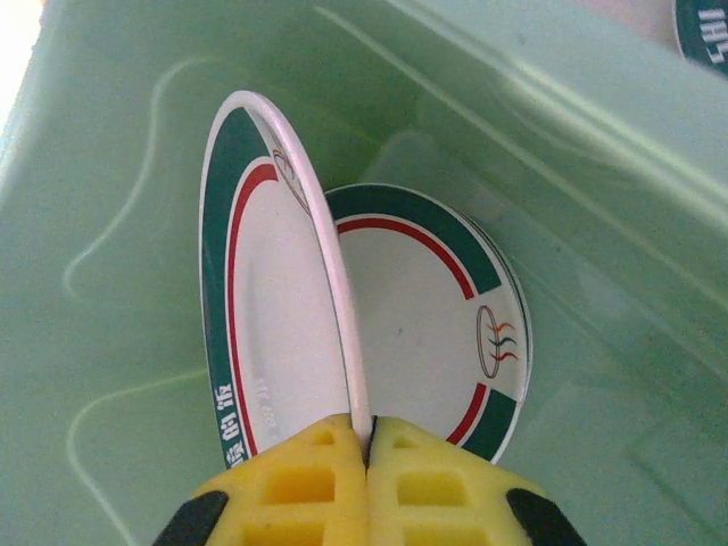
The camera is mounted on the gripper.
The distance from the camera to point <686, 34> is 21.1 cm.
The difference in camera distance, point <543, 380> minus point <148, 32>, is 7.4 cm.
The estimated depth of point <503, 290> from the camera is 20.7 cm.
Point <673, 393> lies at roughly 21.1 cm from the camera.
From where the picture was taken, point <222, 399> is about 23.4 cm away.
Going straight from point <347, 189> to point <222, 399> covers 13.2 cm.
The scene depth at point <347, 189> is 25.0 cm.
